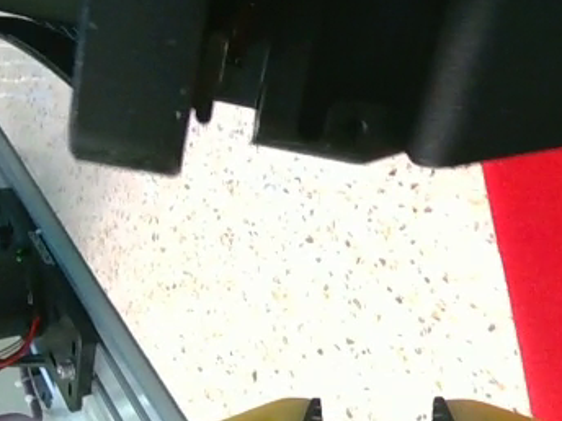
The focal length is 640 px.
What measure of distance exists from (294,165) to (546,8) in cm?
16.0

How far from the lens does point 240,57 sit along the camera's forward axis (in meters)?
0.078

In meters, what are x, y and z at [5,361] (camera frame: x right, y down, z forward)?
(-0.181, 0.100, 0.453)

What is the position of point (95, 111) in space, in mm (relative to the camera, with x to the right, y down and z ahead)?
(-16, -9, 58)

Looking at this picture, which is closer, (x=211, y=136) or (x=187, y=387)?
(x=211, y=136)

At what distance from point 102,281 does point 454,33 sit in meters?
0.358

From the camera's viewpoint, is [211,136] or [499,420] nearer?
[499,420]

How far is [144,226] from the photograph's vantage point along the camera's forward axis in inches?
13.43

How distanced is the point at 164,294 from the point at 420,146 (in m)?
0.267

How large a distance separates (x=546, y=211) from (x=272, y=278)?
0.406ft

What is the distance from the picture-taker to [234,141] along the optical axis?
25.9 centimetres

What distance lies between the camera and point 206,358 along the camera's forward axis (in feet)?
0.982

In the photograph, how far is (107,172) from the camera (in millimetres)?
377

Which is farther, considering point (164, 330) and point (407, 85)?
point (164, 330)

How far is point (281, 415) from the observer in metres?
0.084

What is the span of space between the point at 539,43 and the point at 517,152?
0.014 metres

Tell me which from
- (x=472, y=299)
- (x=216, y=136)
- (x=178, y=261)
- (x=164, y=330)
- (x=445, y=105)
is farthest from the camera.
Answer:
(x=164, y=330)

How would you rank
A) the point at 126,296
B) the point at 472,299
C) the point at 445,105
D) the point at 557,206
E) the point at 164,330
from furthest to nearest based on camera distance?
1. the point at 126,296
2. the point at 164,330
3. the point at 472,299
4. the point at 557,206
5. the point at 445,105

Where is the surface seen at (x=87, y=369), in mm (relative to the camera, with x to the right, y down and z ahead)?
(-121, 101, 428)

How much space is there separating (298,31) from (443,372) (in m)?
0.132

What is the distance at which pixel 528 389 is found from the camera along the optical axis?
156 millimetres

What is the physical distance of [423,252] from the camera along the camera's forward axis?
180 millimetres

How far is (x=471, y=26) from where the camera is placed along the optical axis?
0.231 ft
